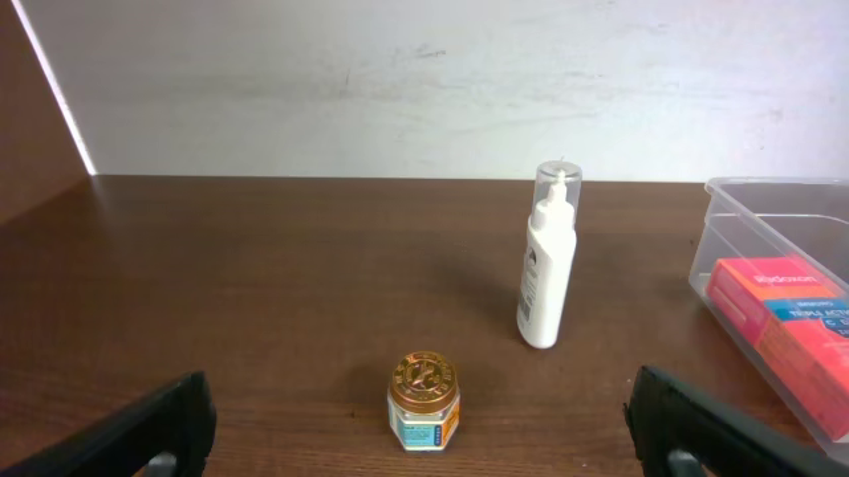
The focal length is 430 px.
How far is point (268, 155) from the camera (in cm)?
63.9
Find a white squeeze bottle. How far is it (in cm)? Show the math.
Location: (552, 240)
Edge pixels: (525, 256), (571, 262)
Apparent span = √((571 - 525)² + (262 - 256)²) = 46 px
Physical span ≈ 3.2 cm
Depth = focal length × physical span / apparent span = 430 × 3.2 / 46 = 29.9 cm
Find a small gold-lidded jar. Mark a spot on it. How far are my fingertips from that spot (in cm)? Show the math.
Where the fingertips would meet: pixel (424, 392), depth ≈ 9.5 cm
Small gold-lidded jar: pixel (422, 396), depth ≈ 24.8 cm
Ahead = object depth - fingertip depth = 24.8 - 9.5 = 15.3 cm
Right of the fingertips ≈ -0.2 cm
Down from the fingertips ≈ 5.7 cm
Distance = √(ahead² + right² + down²) = √(15.3² + (-0.2)² + 5.7²) = 16.3 cm
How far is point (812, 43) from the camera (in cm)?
51.5
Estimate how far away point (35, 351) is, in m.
0.345
